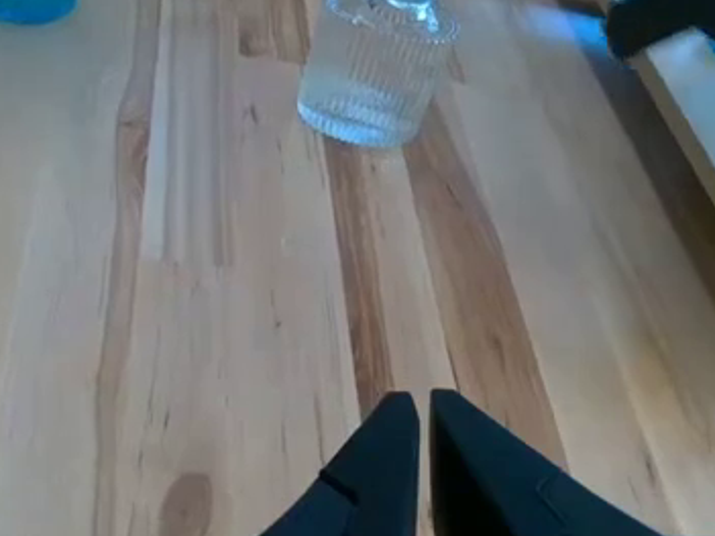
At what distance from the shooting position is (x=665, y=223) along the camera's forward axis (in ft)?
1.29

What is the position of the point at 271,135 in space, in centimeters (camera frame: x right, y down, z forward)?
(-4.4, -6.8, 34.7)

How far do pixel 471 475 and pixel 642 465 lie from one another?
0.24 meters

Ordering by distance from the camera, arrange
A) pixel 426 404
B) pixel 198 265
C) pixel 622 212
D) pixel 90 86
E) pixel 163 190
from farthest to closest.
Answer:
pixel 622 212 > pixel 90 86 > pixel 163 190 > pixel 198 265 > pixel 426 404

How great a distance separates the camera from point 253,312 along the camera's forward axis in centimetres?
27.4

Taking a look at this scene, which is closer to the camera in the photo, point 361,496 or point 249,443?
point 361,496

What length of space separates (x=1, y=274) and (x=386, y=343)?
0.16m

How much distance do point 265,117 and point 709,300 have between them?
262 mm

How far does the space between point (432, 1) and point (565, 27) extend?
23.5cm

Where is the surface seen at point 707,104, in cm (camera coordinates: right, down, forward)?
(21.1, -9.8, 40.1)

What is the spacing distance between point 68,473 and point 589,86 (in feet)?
1.35

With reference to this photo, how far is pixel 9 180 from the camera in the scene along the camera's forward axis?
11.12 inches

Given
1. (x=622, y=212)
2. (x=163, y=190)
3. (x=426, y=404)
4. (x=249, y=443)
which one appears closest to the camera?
(x=249, y=443)

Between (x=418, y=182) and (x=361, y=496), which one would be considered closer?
(x=361, y=496)

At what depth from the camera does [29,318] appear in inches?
9.66

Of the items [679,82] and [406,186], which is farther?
[679,82]

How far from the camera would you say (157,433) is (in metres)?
0.23

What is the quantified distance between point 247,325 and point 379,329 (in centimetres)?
5.8

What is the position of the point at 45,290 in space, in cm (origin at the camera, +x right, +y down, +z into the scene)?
(-12.1, 0.9, 25.5)

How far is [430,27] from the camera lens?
32.3 centimetres

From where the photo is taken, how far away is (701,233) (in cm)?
39.7

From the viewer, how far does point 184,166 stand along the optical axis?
0.32 meters

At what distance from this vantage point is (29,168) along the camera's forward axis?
0.949 feet
